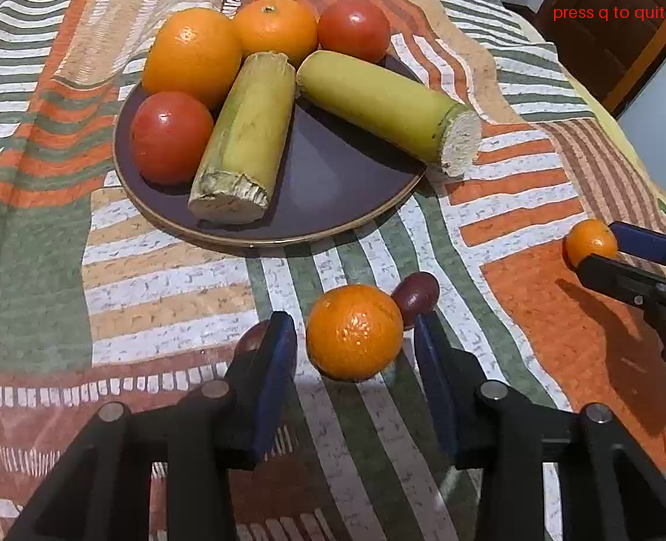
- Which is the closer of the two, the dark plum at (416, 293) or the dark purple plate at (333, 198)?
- That's the dark plum.
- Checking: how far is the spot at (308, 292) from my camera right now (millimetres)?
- Maybe 155 mm.
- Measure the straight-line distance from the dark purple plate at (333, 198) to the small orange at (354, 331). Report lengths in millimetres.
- 74 mm
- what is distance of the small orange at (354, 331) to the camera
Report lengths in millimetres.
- 121 mm or so.
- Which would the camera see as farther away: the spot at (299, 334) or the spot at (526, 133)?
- It's the spot at (526, 133).
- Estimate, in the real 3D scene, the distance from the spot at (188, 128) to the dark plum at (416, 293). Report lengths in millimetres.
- My estimate is 123 mm.
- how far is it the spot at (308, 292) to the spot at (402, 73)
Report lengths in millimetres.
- Straight line: 159 mm.
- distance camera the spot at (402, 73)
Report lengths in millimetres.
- 210 mm.
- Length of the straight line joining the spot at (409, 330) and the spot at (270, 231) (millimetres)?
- Estimated: 72 mm.
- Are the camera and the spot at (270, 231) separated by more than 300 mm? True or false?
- false
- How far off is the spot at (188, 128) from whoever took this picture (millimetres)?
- Somewhere near 144 mm.
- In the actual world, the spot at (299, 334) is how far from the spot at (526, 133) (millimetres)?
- The distance is about 205 mm.
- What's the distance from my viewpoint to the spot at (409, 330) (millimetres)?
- Roughly 148 mm from the viewpoint.
